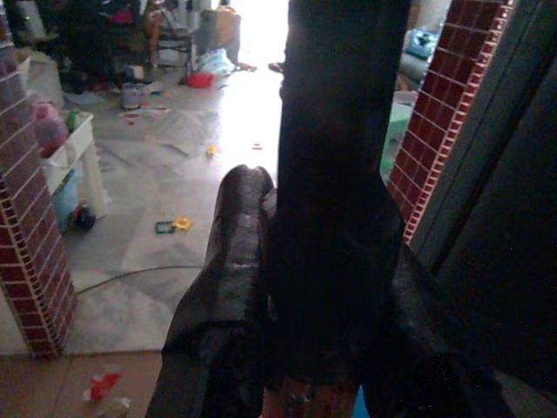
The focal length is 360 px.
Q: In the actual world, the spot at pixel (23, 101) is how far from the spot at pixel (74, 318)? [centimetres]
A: 59.7 centimetres.
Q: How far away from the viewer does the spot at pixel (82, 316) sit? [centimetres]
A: 100.8 centimetres.
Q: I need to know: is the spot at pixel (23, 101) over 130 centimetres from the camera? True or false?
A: False.
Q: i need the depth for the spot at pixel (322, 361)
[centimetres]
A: 6.3 centimetres.
